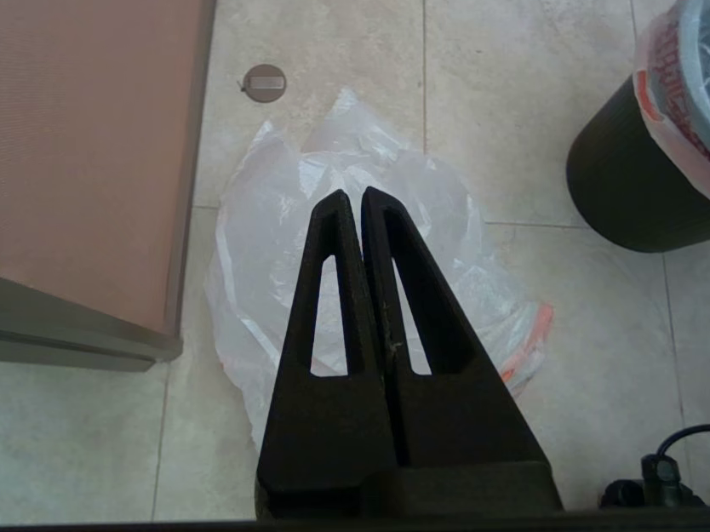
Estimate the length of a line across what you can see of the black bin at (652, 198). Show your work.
Physical size ~ 18.8 cm
Edge pixels: (585, 125), (694, 244)
Size in the image = sqrt((694 - 585)**2 + (244 - 125)**2) = 161 px
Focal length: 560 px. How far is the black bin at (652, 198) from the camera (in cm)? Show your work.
Distance = focal length * physical size / size in the image = 560 * 18.8 / 161 = 65.4 cm
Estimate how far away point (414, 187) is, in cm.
64.2
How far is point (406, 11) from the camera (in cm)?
84.8
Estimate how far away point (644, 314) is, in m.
0.70
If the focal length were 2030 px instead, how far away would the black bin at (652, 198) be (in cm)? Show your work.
Distance = focal length * physical size / size in the image = 2030 * 18.8 / 161 = 237.0 cm
